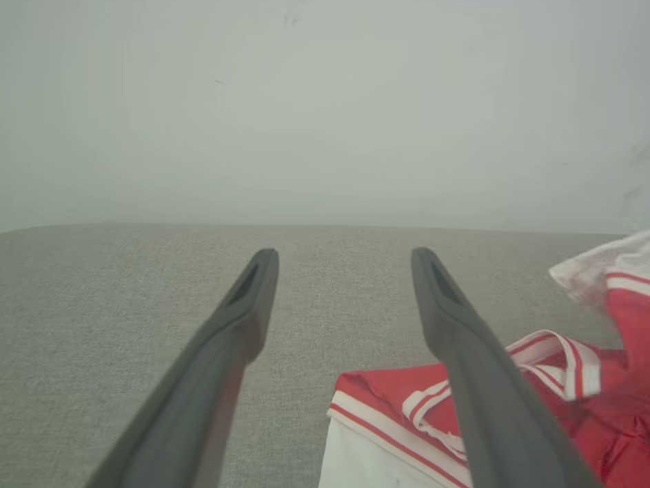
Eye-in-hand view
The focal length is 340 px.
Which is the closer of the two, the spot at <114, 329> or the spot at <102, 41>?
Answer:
The spot at <114, 329>.
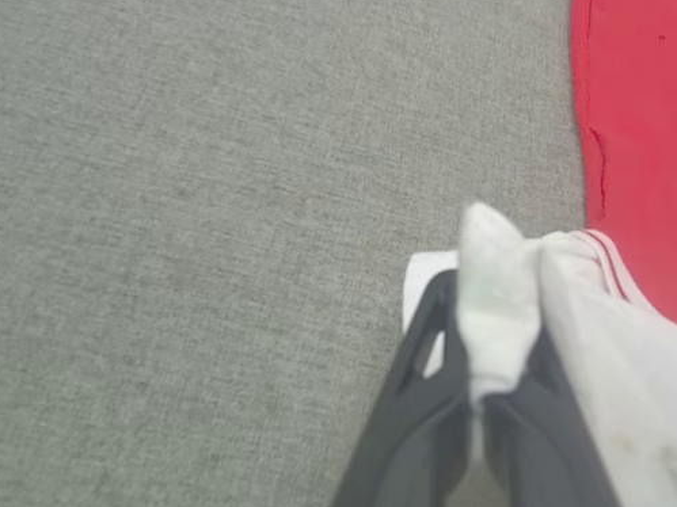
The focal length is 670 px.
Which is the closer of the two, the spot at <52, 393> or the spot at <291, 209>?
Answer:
The spot at <52, 393>.
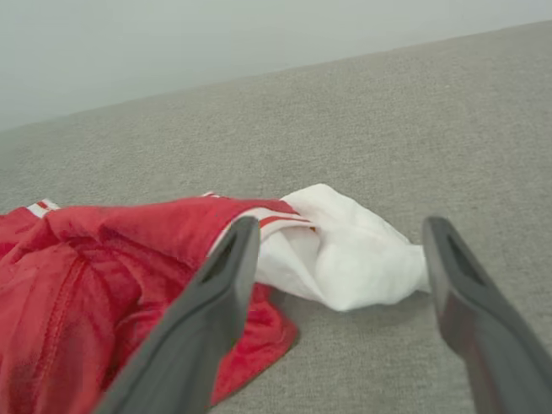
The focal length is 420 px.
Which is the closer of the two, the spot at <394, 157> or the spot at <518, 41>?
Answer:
The spot at <394, 157>.
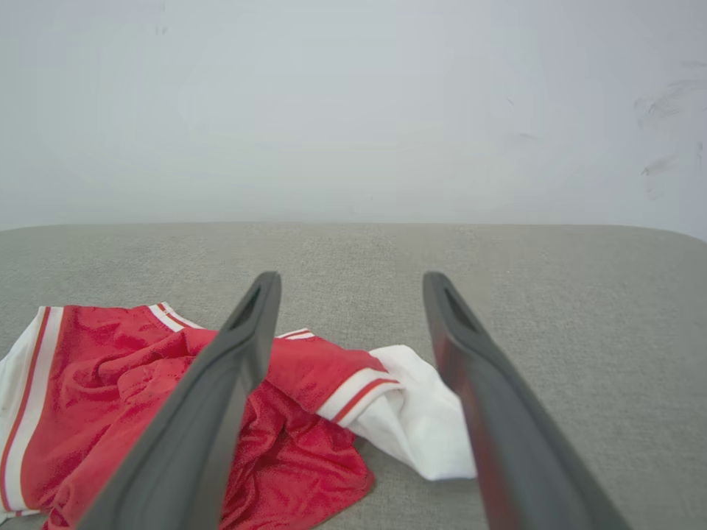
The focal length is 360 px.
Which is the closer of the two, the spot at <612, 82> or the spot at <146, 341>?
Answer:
The spot at <146, 341>.
